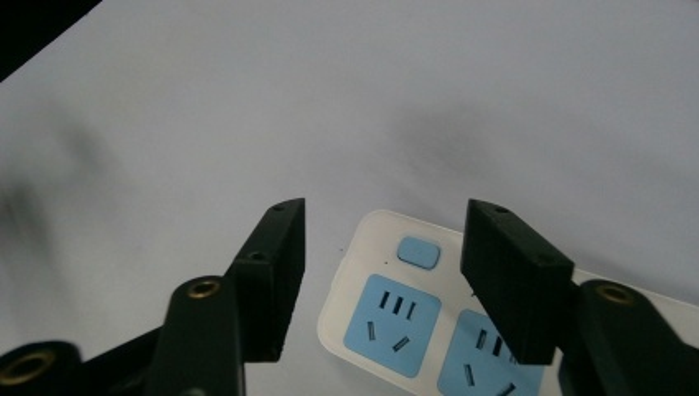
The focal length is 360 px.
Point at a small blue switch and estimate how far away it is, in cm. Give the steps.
Position in the image: (421, 251)
Opposite edges: (400, 245), (437, 259)
Apparent size = sqrt((437 - 400)^2 + (259 - 245)^2) = 40 px
Actual size ≈ 1.7 cm
Depth = focal length * actual size / apparent size = 360 * 1.7 / 40 = 15.3 cm
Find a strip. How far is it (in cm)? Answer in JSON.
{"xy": [412, 306], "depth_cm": 15.3}
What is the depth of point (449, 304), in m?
0.149
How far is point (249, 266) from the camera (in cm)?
7.2
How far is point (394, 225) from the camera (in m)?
0.170
